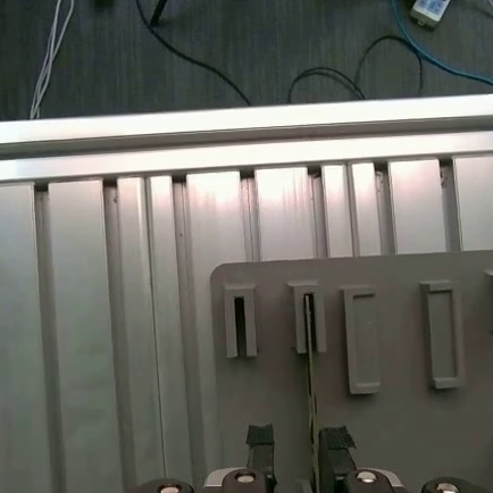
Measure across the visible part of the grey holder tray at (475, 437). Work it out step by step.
Physical span ≈ 13.3 cm
Edges: (407, 256), (419, 488)
Span in the image = √((419 − 407)² + (488 − 256)²) = 232 px
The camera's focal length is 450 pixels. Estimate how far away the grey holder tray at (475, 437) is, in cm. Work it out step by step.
Distance from the camera = focal length × physical span ÷ span in the image = 450 × 13.3 ÷ 232 = 25.8 cm
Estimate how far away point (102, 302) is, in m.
0.259
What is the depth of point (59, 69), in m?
1.102
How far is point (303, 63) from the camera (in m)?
1.125
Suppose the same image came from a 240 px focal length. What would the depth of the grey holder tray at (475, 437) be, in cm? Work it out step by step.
Distance from the camera = focal length × physical span ÷ span in the image = 240 × 13.3 ÷ 232 = 13.8 cm
